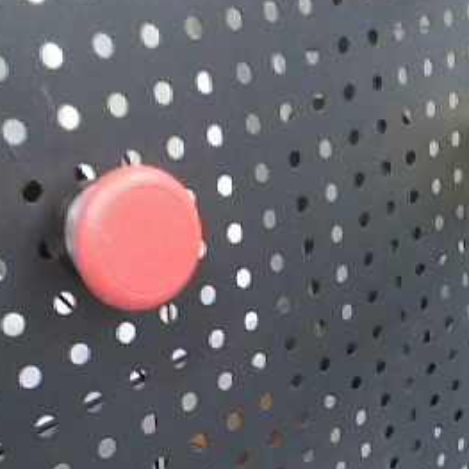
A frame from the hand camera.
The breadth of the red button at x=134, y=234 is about 3.9 cm.
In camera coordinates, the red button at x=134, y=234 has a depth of 23.3 cm.
